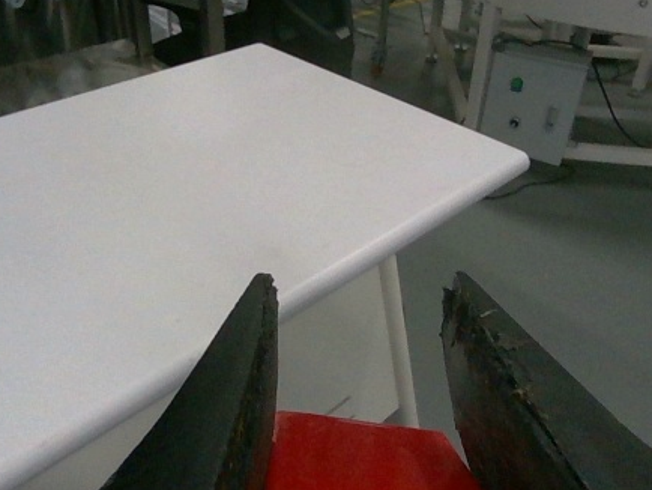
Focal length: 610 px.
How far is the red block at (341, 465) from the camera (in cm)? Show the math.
Physical span ~ 2.5 cm
Edges: (271, 465), (466, 465)
Span in pixels = 466 - 271 = 195 px
Depth = focal length * physical span / span in pixels = 610 * 2.5 / 195 = 7.8 cm
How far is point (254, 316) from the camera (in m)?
0.089
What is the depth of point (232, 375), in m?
0.076
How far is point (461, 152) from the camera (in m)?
0.672
